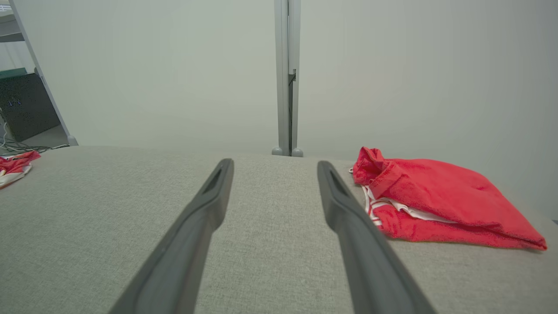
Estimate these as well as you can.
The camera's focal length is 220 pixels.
The distance between the lens and point x=313, y=131 is twenty-seven inches.
As the crow flies, point x=125, y=69 to point x=233, y=121 is sixteen inches.
Of point x=410, y=262 and point x=233, y=121, the camera is closer to point x=410, y=262.
Of point x=125, y=69 and point x=91, y=141, the more remote from the camera is point x=91, y=141.
The camera is separated from point x=350, y=164 by sixteen inches.
Point x=72, y=248 sits nine inches from the camera.
